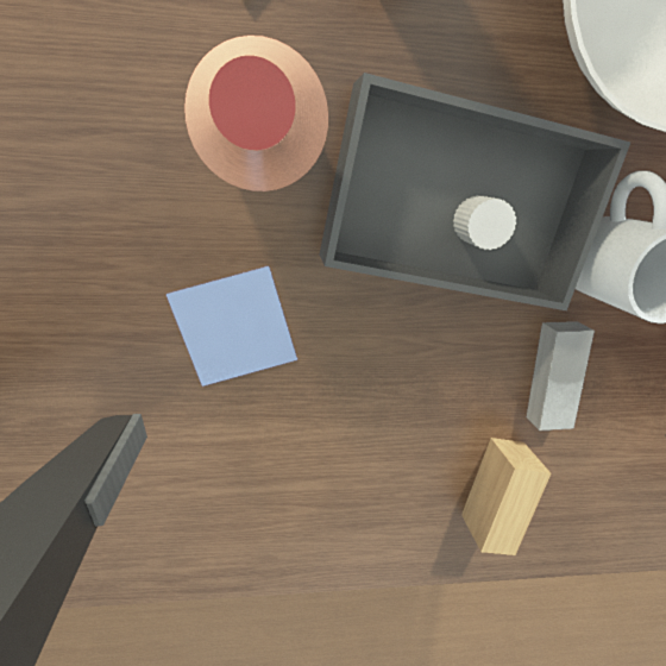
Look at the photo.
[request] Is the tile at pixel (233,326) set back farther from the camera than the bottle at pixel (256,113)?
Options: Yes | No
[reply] Yes
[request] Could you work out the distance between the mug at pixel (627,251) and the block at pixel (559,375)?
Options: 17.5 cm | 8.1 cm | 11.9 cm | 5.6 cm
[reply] 11.9 cm
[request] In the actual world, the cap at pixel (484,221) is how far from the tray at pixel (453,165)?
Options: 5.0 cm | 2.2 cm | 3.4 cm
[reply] 5.0 cm
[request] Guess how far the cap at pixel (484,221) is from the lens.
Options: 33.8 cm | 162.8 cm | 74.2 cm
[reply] 33.8 cm
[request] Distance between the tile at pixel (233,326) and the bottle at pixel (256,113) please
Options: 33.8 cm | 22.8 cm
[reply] 22.8 cm
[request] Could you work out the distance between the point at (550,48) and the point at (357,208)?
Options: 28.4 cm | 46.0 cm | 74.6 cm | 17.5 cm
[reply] 17.5 cm
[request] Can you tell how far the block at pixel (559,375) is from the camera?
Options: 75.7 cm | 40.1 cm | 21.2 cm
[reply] 40.1 cm
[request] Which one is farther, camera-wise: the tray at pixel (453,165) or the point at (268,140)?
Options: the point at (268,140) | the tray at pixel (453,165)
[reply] the tray at pixel (453,165)
